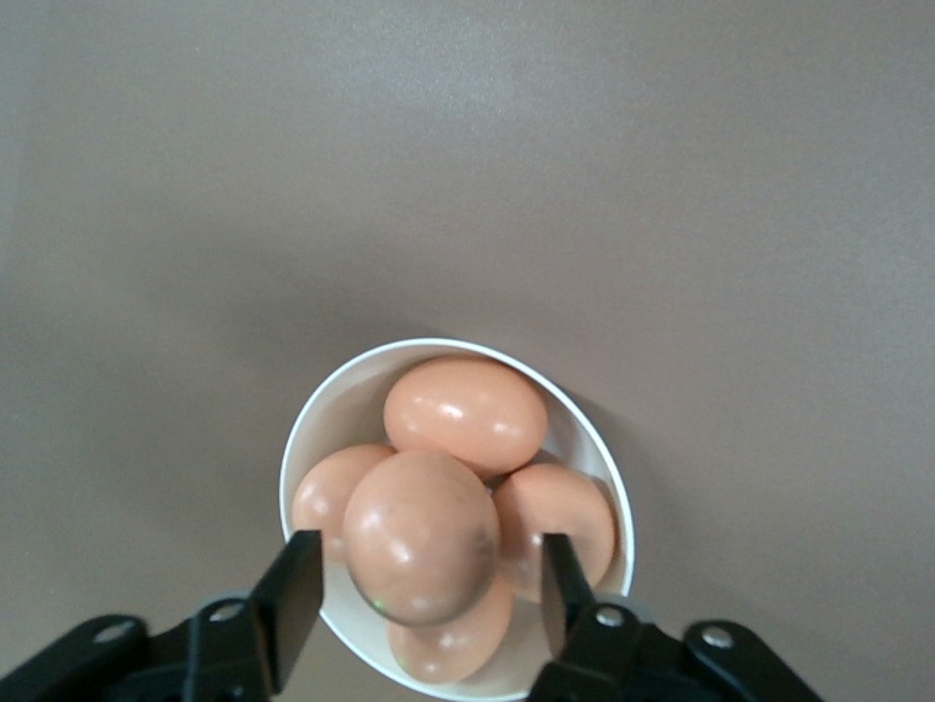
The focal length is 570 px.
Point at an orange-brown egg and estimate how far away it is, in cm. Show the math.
Pixel: (469, 408)
Edge pixels: (393, 386), (543, 439)
Span in pixels = √((543 − 393)² + (439 − 386)²) = 159 px
Real span ≈ 5.3 cm
Distance = focal length × real span / span in pixels = 570 × 5.3 / 159 = 19.0 cm
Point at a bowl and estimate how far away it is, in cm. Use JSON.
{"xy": [342, 416], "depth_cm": 20.3}
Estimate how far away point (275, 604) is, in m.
0.121
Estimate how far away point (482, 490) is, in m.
0.166
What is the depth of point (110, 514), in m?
0.293
